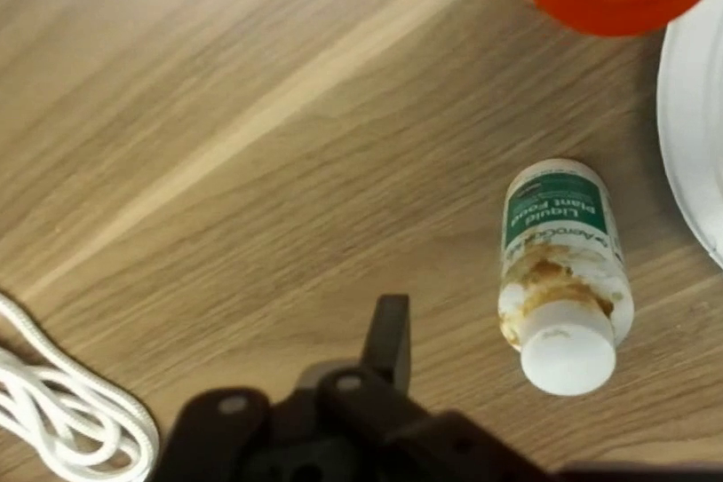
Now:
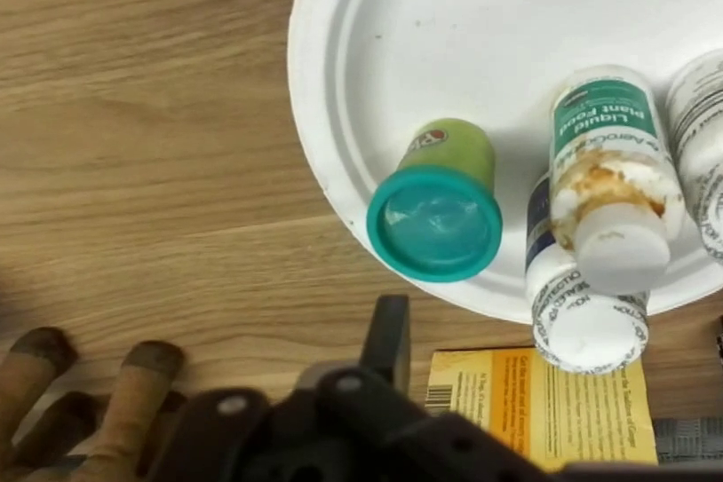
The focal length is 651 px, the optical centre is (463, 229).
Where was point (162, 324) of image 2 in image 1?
hidden
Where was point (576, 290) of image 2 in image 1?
out of view
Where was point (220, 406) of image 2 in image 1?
on the gripper
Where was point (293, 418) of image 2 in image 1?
on the gripper
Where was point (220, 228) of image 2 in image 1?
hidden
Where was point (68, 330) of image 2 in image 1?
out of view
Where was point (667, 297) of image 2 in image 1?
out of view
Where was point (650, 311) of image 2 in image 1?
out of view
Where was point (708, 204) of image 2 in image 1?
out of view
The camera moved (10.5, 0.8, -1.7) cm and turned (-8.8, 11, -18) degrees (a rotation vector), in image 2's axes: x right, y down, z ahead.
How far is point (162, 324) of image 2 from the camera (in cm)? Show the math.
Match in image 1: hidden, so can't triangulate
Depth ≈ 37.2 cm
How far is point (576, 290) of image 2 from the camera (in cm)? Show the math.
Match in image 1: out of view, so can't triangulate
Depth ≈ 21.6 cm
